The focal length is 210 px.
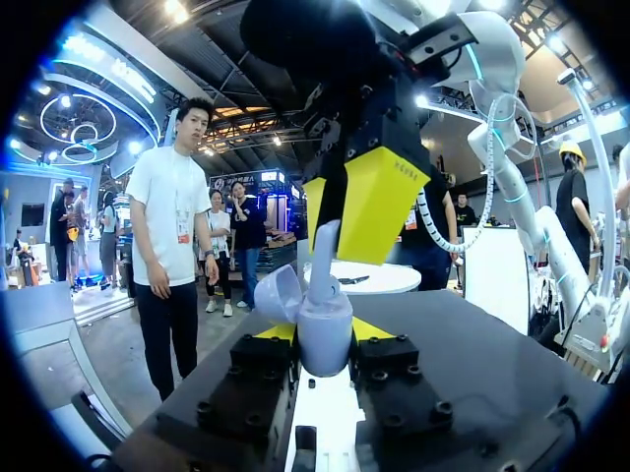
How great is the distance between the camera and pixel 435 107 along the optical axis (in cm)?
272.0

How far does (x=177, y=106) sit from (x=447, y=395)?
175.18 inches

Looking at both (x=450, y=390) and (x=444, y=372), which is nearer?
(x=450, y=390)

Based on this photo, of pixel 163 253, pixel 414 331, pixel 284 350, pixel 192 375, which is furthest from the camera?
pixel 163 253

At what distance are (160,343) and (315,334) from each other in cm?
90.1

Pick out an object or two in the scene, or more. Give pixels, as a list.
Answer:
- slim white earbud (323, 257)

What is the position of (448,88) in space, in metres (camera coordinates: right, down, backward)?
(2.251, -2.754, -2.489)

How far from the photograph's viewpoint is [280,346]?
7.5cm

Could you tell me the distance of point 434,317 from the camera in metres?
0.466

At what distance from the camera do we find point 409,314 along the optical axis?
0.506 m

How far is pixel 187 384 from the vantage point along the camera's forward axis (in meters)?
0.204

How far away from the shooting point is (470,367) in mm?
235

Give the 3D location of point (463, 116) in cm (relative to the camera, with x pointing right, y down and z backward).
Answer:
(262.0, -234.4, -273.1)

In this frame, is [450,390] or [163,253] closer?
[450,390]

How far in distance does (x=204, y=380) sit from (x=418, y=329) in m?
0.447

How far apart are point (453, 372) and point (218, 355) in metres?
0.415

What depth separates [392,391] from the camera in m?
0.055

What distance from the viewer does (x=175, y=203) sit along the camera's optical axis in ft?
2.112
